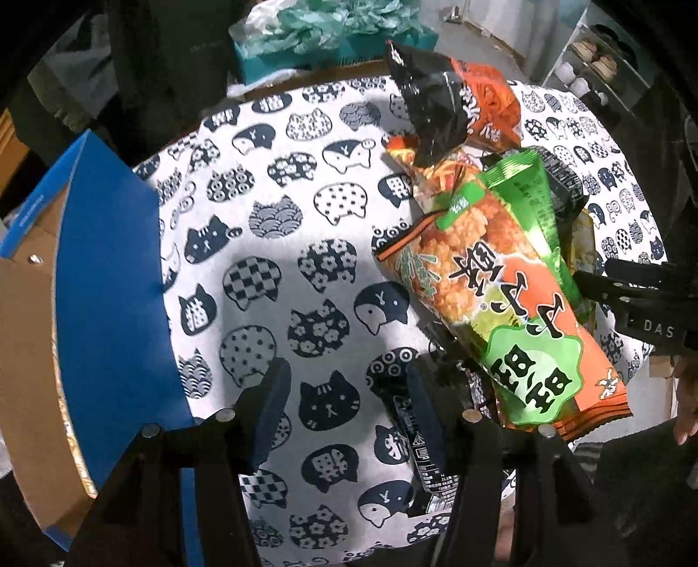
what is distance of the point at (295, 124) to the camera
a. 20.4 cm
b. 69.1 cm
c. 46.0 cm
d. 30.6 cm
a
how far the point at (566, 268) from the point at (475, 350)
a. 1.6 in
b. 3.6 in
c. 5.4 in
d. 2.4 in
b
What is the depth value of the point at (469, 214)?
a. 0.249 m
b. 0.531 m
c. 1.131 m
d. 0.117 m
d
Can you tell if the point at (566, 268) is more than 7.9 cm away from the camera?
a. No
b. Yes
b
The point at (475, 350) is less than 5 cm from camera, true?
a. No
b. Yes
a
